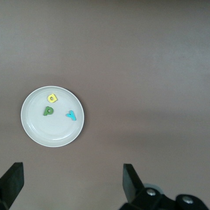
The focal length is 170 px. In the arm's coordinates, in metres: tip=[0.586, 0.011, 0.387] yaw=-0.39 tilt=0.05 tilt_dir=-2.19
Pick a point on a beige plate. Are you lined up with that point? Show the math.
Beige plate: pixel (50, 131)
Spot straight below the gripper: (82, 104)
Gap right in the picture ≈ -0.109 m
Gap up in the picture ≈ -0.089 m
Picture right, in the arm's axes = (cos(yaw), sin(yaw)) = (cos(-0.39), sin(-0.39)) = (0.925, -0.380)
Picture up, in the arm's axes = (-sin(yaw), cos(yaw)) = (0.380, 0.925)
Move = gap right × picture right + gap up × picture up = -0.109 × (0.925, -0.380) + (-0.089) × (0.380, 0.925) = (-0.135, -0.041) m
Goal = tip + move = (0.586, 0.011) + (-0.135, -0.041) = (0.451, -0.030) m
Length of the move = √((-0.135)² + (-0.041)²) = 0.141 m
Lined up (within 0.02 m)? 0.141 ≥ 0.02, so no
